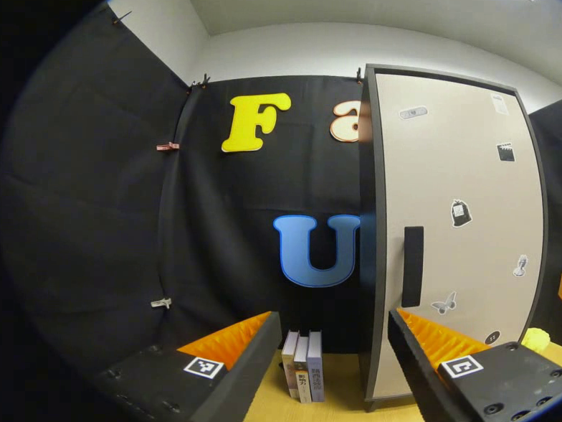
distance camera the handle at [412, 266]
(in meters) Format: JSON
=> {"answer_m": 0.286}
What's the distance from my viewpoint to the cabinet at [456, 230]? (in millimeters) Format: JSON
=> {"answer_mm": 278}
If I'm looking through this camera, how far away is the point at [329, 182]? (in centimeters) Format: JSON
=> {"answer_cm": 80.8}
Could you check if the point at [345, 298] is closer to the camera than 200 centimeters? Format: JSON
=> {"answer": true}
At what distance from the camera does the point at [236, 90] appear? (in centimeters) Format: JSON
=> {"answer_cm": 91.0}
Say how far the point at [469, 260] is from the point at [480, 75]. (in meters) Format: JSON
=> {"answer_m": 1.319}
